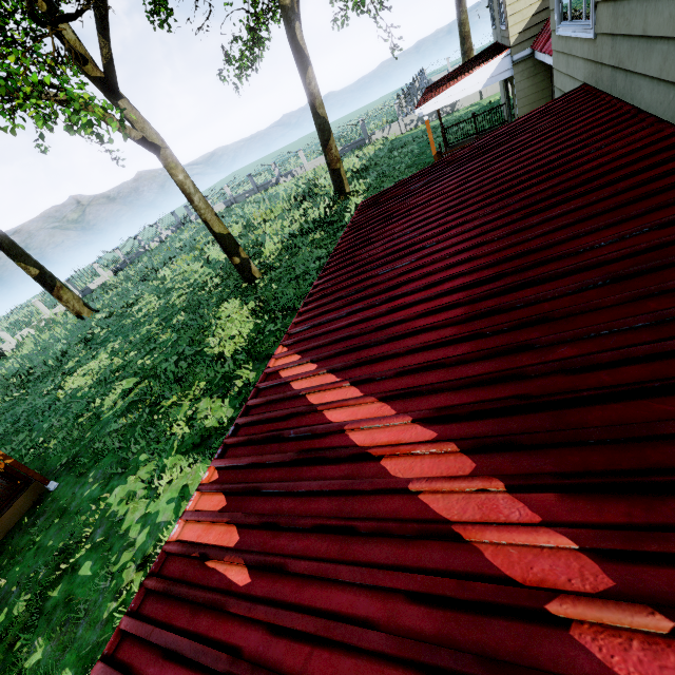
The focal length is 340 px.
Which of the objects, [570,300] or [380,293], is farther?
[380,293]

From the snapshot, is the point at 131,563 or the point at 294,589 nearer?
the point at 294,589

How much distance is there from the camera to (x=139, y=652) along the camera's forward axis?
5.15 feet

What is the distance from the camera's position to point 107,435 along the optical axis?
32.8 ft

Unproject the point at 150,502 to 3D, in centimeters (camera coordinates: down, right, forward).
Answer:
(346, -392, 707)

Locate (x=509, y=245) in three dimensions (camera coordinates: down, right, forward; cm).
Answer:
(-65, 122, 239)

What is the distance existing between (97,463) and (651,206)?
11660 mm

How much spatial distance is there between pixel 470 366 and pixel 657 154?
2.06 m

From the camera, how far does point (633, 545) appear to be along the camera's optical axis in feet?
3.09

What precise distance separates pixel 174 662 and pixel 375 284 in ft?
8.93

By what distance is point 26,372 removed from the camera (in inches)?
754

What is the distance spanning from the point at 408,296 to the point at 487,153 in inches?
110

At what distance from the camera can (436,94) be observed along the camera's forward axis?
12.0 m

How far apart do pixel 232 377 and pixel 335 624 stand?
350 inches

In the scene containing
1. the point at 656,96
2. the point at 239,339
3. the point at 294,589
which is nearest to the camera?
the point at 294,589

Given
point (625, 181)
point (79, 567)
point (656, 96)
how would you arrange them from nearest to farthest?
point (625, 181) → point (656, 96) → point (79, 567)

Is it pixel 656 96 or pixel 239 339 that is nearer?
pixel 656 96

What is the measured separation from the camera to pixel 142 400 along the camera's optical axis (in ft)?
35.4

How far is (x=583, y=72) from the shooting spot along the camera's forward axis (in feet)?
13.4

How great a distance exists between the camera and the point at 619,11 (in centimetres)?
292

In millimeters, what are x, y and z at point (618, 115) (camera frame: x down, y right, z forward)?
(-1961, 2482, 2980)

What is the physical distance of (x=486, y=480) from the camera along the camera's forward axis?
128cm

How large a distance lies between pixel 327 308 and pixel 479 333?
5.42 feet
